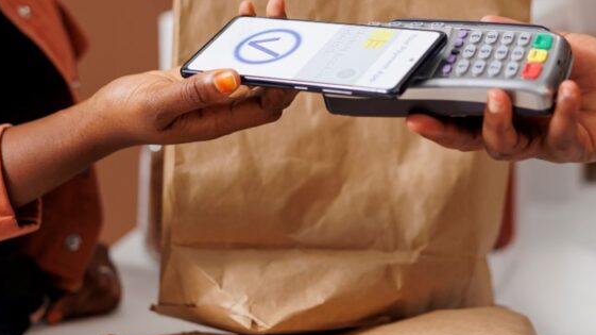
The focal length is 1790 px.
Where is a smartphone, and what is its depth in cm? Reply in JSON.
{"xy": [318, 55], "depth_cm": 112.3}
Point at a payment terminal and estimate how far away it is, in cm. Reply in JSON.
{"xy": [474, 72], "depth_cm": 110.7}
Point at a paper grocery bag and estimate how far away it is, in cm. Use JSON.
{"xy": [314, 164], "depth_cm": 126.8}
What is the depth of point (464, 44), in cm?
114.3
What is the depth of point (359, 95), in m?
1.09
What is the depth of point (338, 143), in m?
1.27
